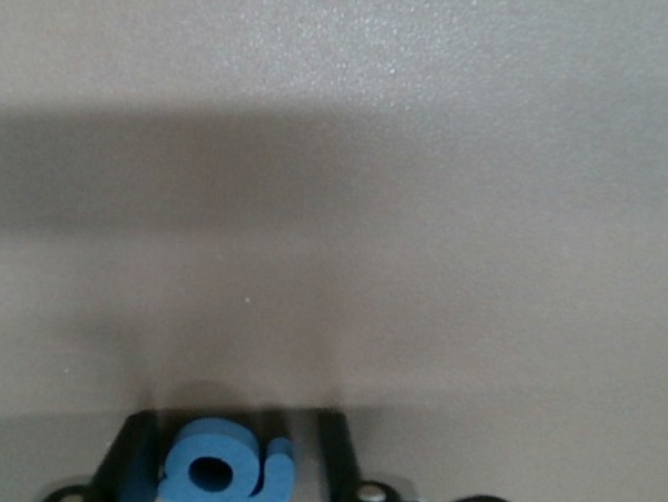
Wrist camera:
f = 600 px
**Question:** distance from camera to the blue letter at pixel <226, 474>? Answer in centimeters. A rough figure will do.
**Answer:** Roughly 15 cm from the viewpoint.

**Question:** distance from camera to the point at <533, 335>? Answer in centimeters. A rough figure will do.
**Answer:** Roughly 16 cm from the viewpoint.

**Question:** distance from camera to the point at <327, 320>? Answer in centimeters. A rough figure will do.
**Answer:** Roughly 15 cm from the viewpoint.

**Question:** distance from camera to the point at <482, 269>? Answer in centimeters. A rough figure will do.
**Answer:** Roughly 15 cm from the viewpoint.

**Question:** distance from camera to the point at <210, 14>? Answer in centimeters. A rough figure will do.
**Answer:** Roughly 13 cm from the viewpoint.

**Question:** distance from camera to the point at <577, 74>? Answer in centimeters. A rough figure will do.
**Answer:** Roughly 14 cm from the viewpoint.

